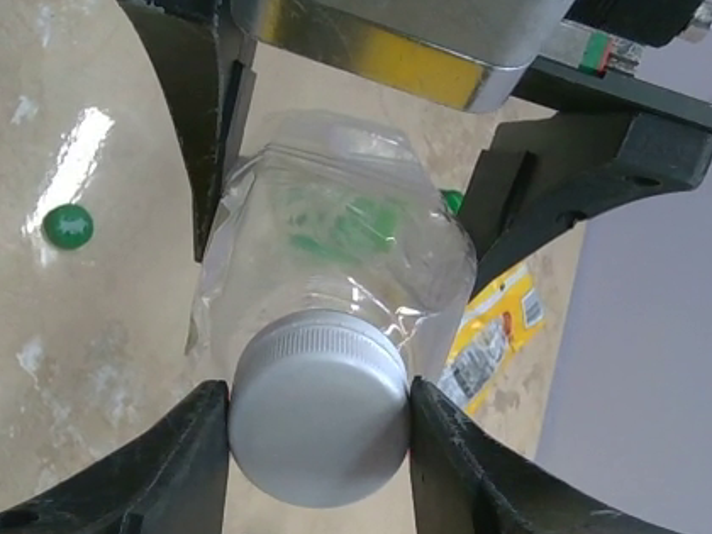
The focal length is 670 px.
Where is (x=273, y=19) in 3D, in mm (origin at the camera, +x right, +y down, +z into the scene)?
(-11, -33, 90)

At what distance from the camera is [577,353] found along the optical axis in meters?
0.809

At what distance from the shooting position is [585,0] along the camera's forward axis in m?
0.088

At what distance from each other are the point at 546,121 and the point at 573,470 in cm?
63.2

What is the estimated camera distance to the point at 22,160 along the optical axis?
0.430m

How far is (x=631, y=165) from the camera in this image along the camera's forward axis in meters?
0.149

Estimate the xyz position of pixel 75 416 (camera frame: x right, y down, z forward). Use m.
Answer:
(-0.189, 0.100, 0.434)

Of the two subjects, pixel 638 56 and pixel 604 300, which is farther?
pixel 604 300

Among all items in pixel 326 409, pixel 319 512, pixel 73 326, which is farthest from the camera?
pixel 319 512

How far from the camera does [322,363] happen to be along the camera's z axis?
135 millimetres

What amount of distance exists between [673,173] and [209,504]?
119 mm

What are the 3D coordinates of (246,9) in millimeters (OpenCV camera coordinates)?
(-15, -34, 91)

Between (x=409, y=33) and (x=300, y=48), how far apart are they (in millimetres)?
15

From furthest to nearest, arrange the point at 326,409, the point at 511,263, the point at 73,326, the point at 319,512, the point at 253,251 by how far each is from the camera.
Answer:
1. the point at 319,512
2. the point at 73,326
3. the point at 511,263
4. the point at 253,251
5. the point at 326,409

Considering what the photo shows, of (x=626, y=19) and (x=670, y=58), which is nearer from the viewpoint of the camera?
(x=626, y=19)

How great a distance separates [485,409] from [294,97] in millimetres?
381

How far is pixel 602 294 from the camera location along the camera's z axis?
825mm

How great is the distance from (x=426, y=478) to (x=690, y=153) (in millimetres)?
91

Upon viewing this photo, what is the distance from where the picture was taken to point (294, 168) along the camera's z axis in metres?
0.200

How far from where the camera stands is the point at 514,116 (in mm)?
783

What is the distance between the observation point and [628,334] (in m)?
0.776

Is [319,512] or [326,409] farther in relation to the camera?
[319,512]

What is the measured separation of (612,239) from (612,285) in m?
0.066
